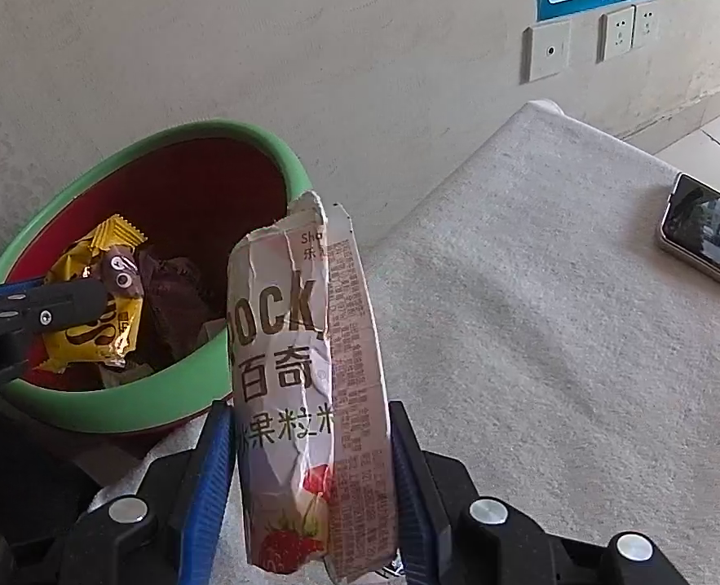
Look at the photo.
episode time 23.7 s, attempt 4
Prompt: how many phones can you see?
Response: Just one

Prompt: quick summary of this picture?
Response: A gripper holds an empty-looking snack box beside a green-rimmed bin with wrappers in it, with a phone on a light grey cloth-covered surface and sockets on the wall behind.

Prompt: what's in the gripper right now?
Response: The gripper is holding an opened, crumpled Pocky box.

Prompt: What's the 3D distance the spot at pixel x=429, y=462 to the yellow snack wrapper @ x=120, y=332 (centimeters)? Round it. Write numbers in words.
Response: fifteen centimetres

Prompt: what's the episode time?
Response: The episode time is 23.7 s.

